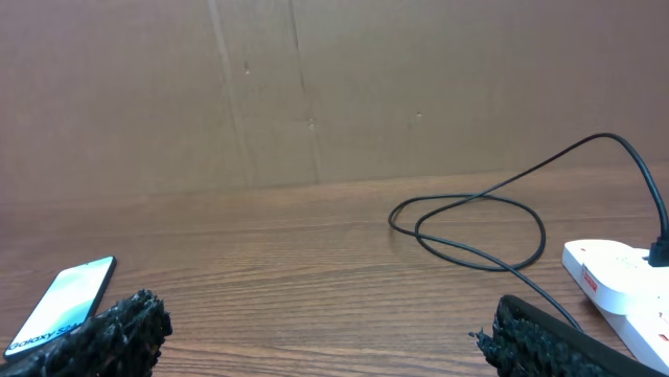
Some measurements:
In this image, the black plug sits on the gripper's right.
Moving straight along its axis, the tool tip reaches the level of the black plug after 6 inches.
